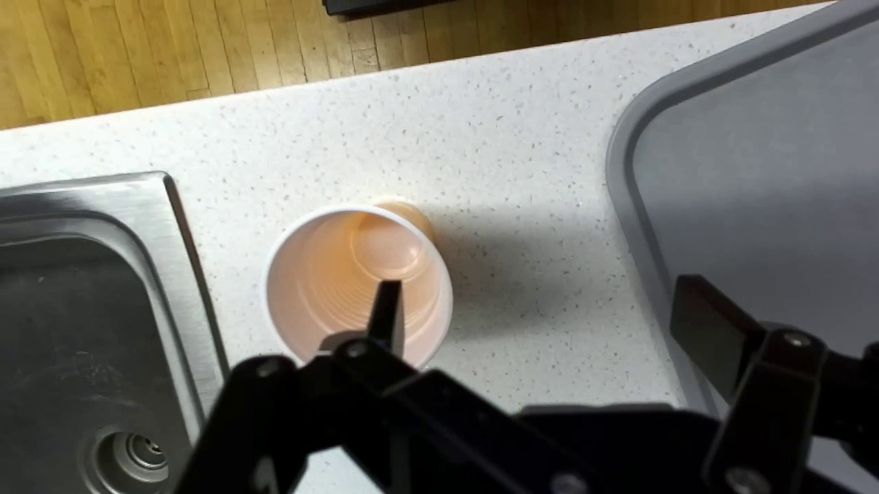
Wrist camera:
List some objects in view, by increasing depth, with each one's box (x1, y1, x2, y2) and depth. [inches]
orange plastic cup: [262, 202, 453, 367]; 11.6 in
gray plastic tray: [607, 0, 879, 493]; 12.8 in
stainless steel sink: [0, 173, 227, 494]; 21.1 in

